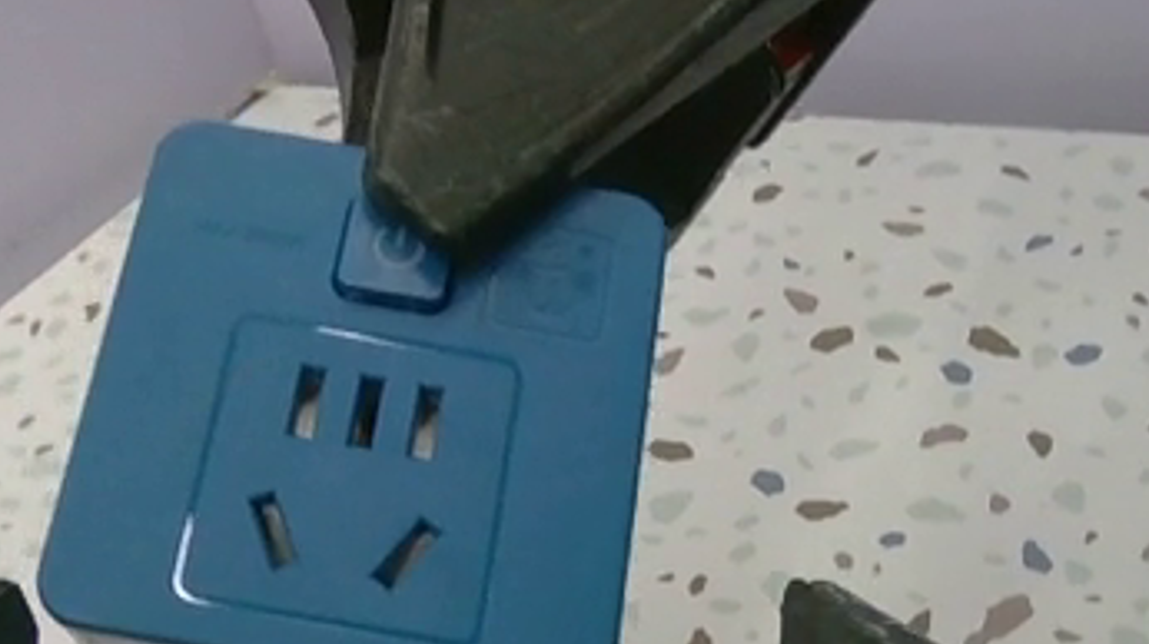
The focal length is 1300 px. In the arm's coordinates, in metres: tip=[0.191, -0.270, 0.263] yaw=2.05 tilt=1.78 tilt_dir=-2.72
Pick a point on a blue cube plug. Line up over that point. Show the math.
Blue cube plug: at (343, 509)
Where the gripper would land: (401, 609)
Offset right in the picture ~ 0.001 m
Offset up in the picture ~ -0.007 m (measured in the arm's xy plane; from this camera angle, the point appears above the landing spot)
Picture right, in the arm's axes = (cos(yaw), sin(yaw)) = (cos(2.05), sin(2.05)) = (-0.461, 0.887)
Picture up, in the arm's axes = (-sin(yaw), cos(yaw)) = (-0.887, -0.461)
Move = offset right * picture right + offset up * picture up = 0.001 * (-0.461, 0.887) + (-0.007) * (-0.887, -0.461) = (0.006, 0.004) m
New position = tip + move = (0.191, -0.270) + (0.006, 0.004) = (0.197, -0.266) m
Distance to move = sqrt(0.006**2 + 0.004**2) = 0.007 m
Lined up already (within 0.02 m)? 0.007 < 0.02, so yes
